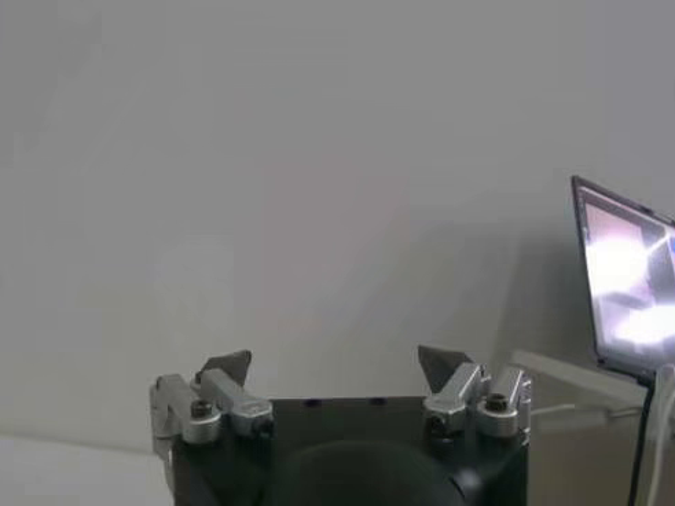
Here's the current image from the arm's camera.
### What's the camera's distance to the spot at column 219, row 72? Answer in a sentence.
The spot at column 219, row 72 has a depth from the camera of 51.4 centimetres.

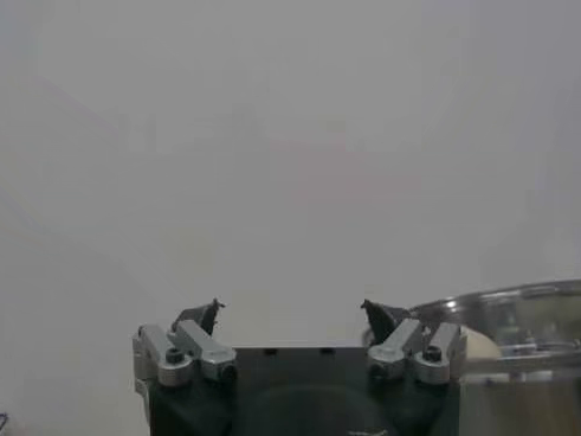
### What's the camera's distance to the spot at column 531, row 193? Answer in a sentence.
The spot at column 531, row 193 has a depth from the camera of 73.5 centimetres.

